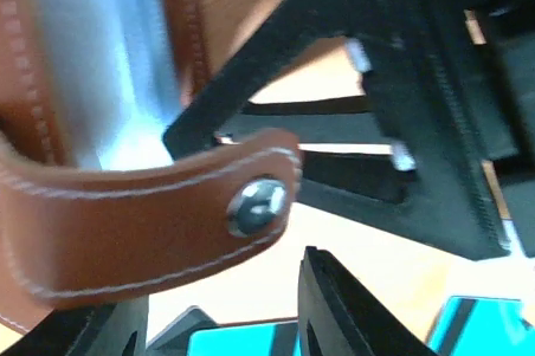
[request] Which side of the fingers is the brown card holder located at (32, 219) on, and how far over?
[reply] Left by 2.7 cm.
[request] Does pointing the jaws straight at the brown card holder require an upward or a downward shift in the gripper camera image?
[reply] Up.
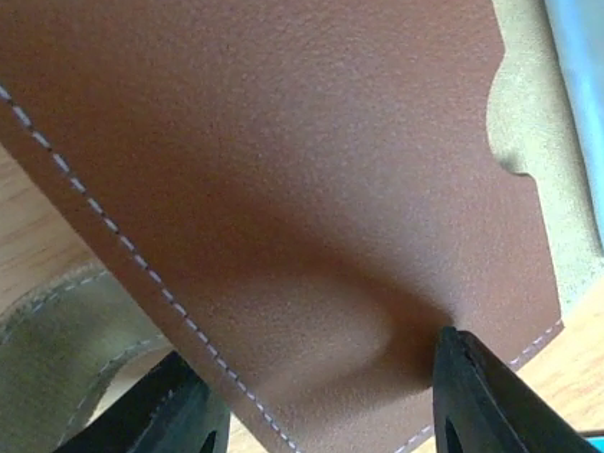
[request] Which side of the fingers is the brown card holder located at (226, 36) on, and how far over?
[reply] Left by 1.3 cm.
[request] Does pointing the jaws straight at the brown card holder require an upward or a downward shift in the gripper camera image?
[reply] Up.
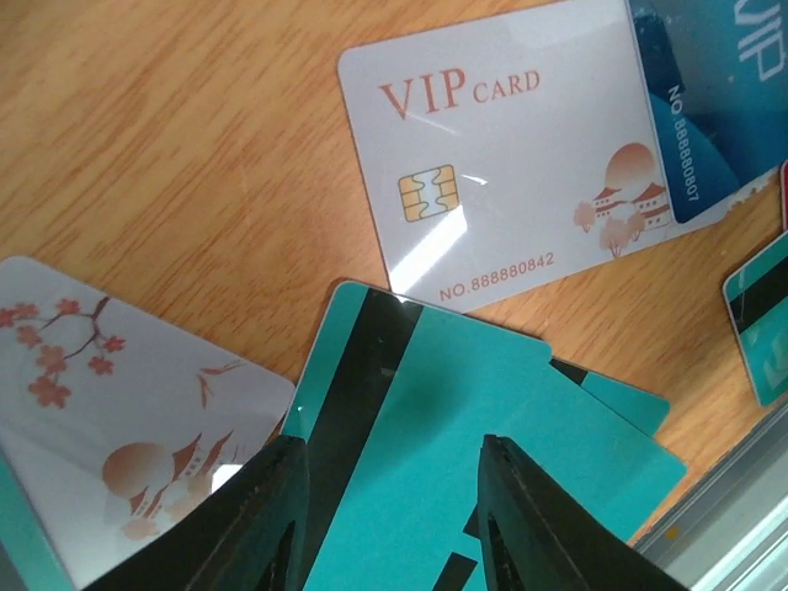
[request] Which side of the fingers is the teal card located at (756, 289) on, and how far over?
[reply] Right by 9.5 cm.
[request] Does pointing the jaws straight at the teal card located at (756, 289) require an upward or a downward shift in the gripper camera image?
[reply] Up.
